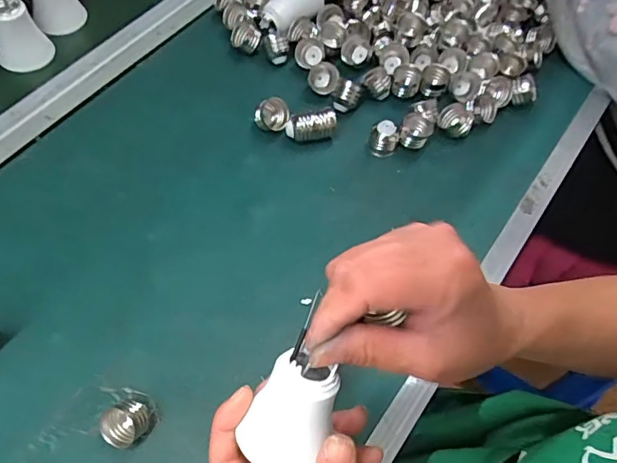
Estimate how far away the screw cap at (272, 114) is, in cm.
43.4
